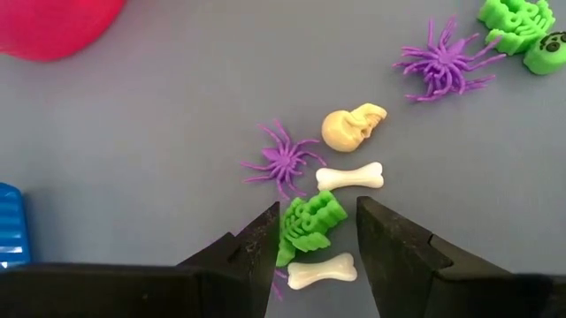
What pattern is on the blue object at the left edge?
Ridges or slats
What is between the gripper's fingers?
A green skeleton-like trinket is between the gripper's fingers.
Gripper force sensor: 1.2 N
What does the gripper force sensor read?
The gripper force sensor reads 1.2 N.
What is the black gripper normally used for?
Grasping and picking up objects
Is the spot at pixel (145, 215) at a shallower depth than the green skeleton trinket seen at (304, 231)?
no
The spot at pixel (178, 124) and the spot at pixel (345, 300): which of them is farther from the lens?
the spot at pixel (178, 124)
